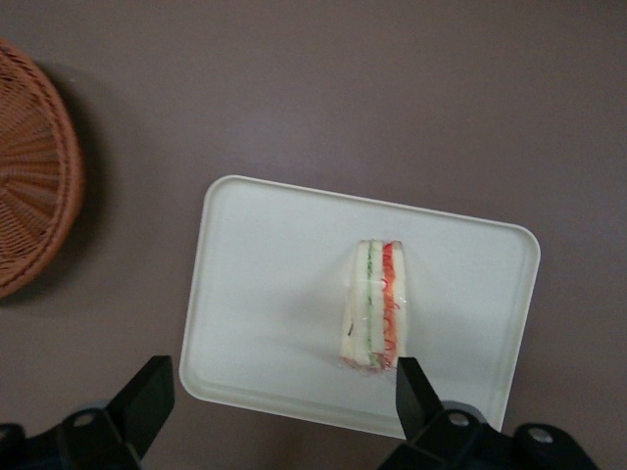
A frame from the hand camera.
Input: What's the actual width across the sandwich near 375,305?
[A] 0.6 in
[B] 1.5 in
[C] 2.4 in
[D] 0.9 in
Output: C
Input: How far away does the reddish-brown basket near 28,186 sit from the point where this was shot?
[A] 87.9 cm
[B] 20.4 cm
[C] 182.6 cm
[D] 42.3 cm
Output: D
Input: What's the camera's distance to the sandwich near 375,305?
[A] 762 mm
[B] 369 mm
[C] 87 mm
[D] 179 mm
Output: B
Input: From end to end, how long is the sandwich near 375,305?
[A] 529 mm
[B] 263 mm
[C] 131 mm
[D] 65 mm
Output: C
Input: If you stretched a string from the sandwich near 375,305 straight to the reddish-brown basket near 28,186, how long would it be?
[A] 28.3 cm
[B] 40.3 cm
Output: B
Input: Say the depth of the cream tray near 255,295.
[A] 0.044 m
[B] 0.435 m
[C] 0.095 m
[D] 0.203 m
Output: B
